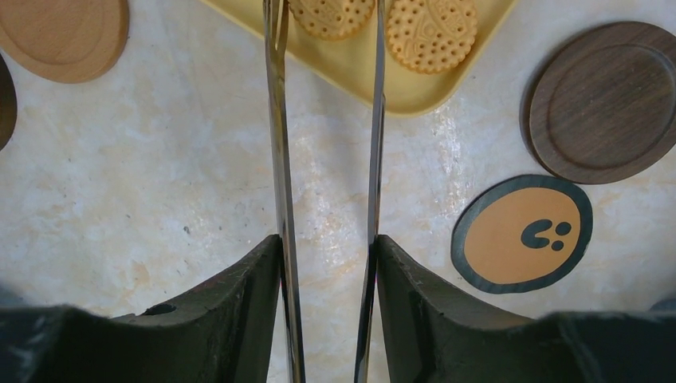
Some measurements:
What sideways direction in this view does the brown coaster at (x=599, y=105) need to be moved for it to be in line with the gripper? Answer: left
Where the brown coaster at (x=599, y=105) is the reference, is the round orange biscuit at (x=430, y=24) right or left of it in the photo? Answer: left
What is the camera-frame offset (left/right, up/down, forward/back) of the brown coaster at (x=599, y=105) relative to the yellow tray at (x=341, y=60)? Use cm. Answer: right by 14.7cm, down by 2.8cm and back by 0.6cm
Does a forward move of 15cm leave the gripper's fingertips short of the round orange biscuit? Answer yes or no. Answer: no
